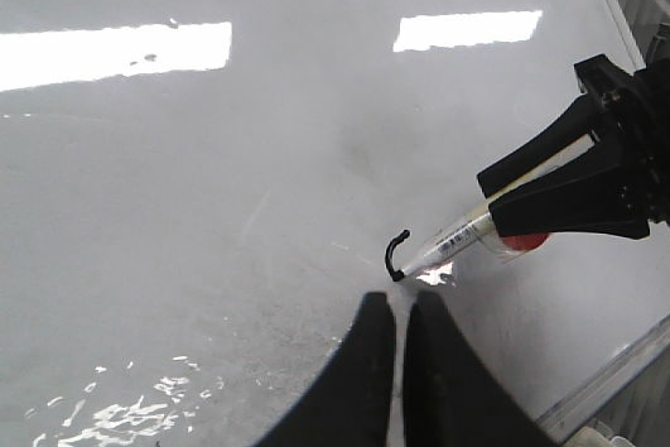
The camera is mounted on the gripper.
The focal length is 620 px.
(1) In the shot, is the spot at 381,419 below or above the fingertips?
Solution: Below
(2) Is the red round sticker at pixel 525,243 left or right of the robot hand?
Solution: Right
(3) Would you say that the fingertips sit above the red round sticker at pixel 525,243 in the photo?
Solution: No
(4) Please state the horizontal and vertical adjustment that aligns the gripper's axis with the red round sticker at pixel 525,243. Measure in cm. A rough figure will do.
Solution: 6 cm right; 8 cm down
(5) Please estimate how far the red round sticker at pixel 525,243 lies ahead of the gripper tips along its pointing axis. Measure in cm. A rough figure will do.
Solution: 19 cm
